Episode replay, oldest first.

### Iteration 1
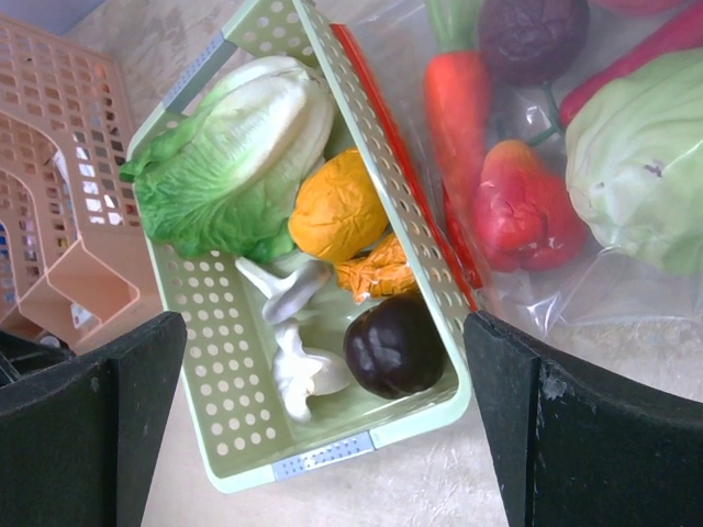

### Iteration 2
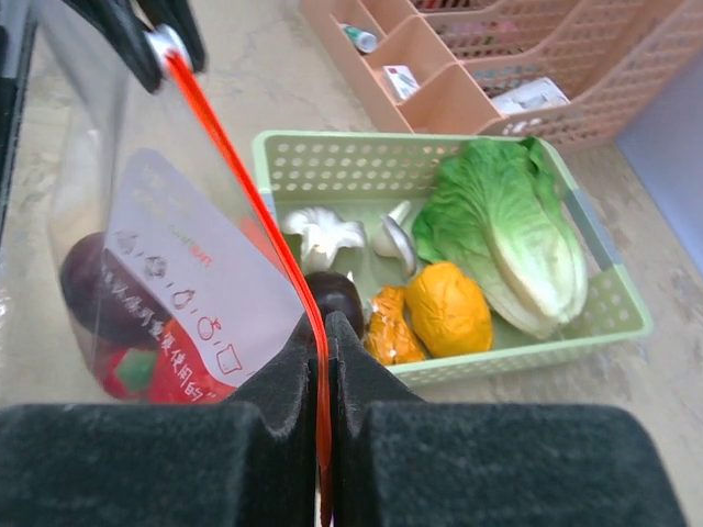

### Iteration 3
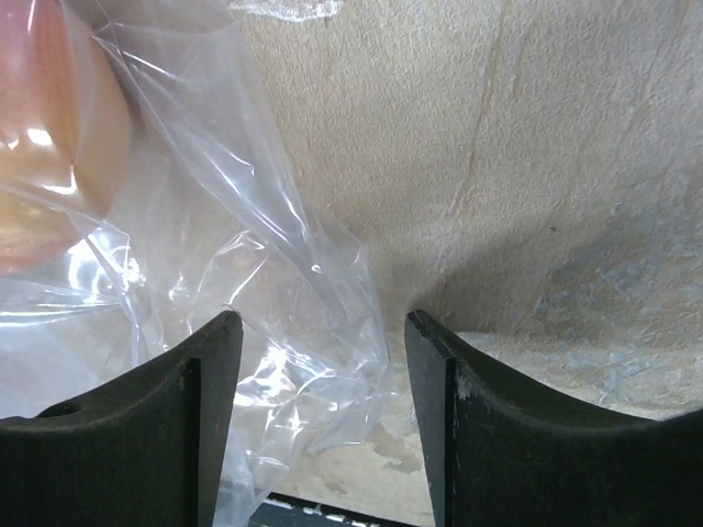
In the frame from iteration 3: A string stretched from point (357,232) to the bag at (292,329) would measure 53 millimeters.
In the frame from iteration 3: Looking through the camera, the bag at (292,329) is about 173 millimeters away.
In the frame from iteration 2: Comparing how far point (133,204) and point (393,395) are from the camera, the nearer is point (393,395).
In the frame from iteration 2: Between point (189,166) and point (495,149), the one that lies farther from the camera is point (495,149).
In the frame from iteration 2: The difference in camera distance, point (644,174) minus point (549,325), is 244 millimeters.
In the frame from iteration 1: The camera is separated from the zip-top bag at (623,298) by 254 millimeters.
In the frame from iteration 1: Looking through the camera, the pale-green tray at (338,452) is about 261 millimeters away.
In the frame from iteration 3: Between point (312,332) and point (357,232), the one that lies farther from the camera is point (312,332).
